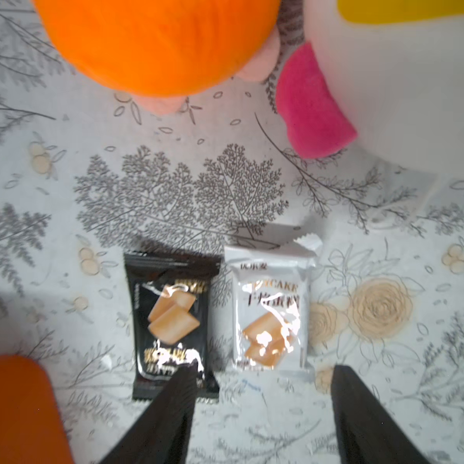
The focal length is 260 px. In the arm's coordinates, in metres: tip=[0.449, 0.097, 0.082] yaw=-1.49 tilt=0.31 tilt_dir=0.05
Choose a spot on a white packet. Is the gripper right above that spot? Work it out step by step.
White packet: at (268, 273)
Going straight down, the gripper lands at: (264, 314)
Gap right in the image ≈ 0.002 m
Gap up in the image ≈ 0.022 m
Image right, in the arm's axes = (cos(yaw), sin(yaw)) = (cos(-1.49), sin(-1.49)) = (0.081, -0.997)
Image up, in the arm's axes = (-sin(yaw), cos(yaw)) = (0.997, 0.081)
Move = gap right · image right + gap up · image up = 0.002 · (0.081, -0.997) + 0.022 · (0.997, 0.081) = (0.022, 0.000) m
Target = tip + move = (0.449, 0.097) + (0.022, 0.000) = (0.471, 0.097) m
Length of the move = √(0.022² + 0.000²) = 0.022 m
Lined up (within 0.02 m)? 0.022 ≥ 0.02, so no
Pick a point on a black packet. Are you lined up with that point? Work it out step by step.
Black packet: at (160, 274)
Going straight down, the gripper lands at: (264, 314)
Gap right in the image ≈ -0.059 m
Gap up in the image ≈ 0.020 m
Image right, in the arm's axes = (cos(yaw), sin(yaw)) = (cos(-1.49), sin(-1.49)) = (0.081, -0.997)
Image up, in the arm's axes = (-sin(yaw), cos(yaw)) = (0.997, 0.081)
Move = gap right · image right + gap up · image up = -0.059 · (0.081, -0.997) + 0.020 · (0.997, 0.081) = (0.015, 0.060) m
Target = tip + move = (0.449, 0.097) + (0.015, 0.060) = (0.464, 0.157) m
Length of the move = √(0.015² + 0.060²) = 0.062 m
Lined up (within 0.02 m)? 0.062 ≥ 0.02, so no
